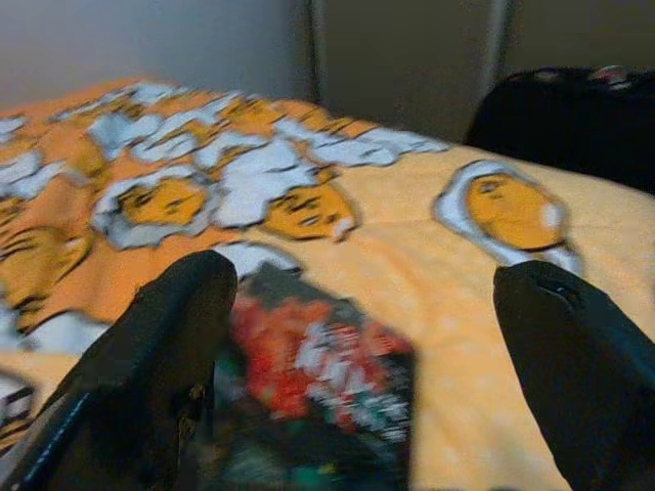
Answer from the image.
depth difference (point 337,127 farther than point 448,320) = 34.2 centimetres
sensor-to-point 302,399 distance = 23.3 centimetres
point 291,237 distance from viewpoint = 42.7 centimetres
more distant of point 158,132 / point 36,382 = point 158,132
